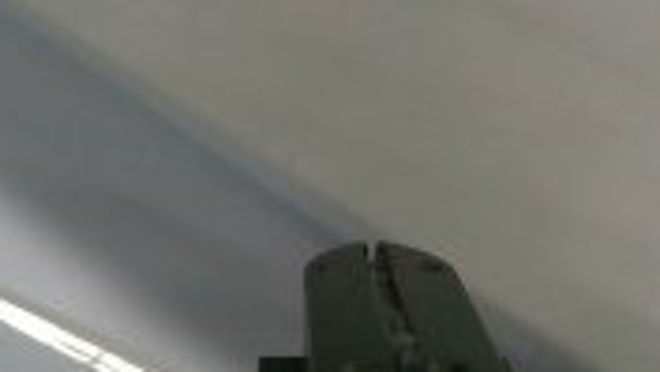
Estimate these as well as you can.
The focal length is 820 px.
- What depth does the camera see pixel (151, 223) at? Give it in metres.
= 0.192
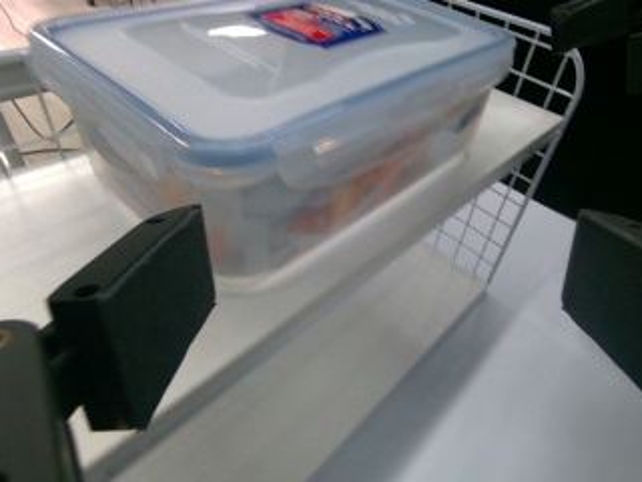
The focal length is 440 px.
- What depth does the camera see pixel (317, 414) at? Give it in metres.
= 0.328
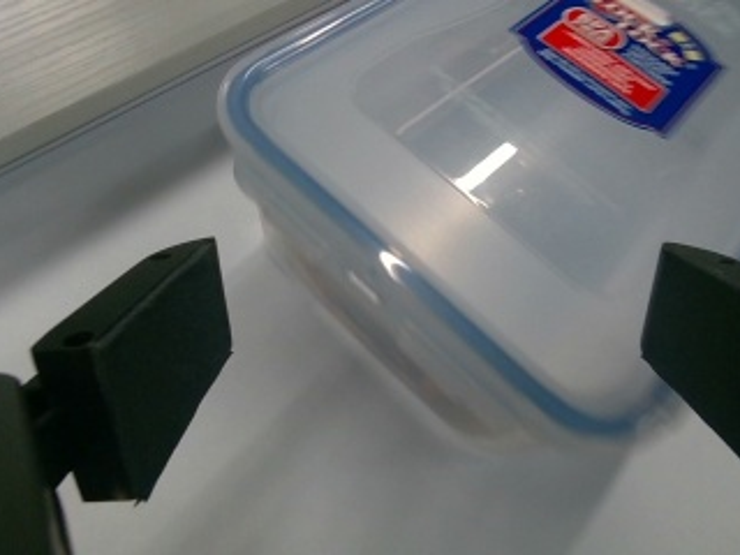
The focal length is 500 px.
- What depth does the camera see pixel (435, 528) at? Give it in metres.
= 0.142
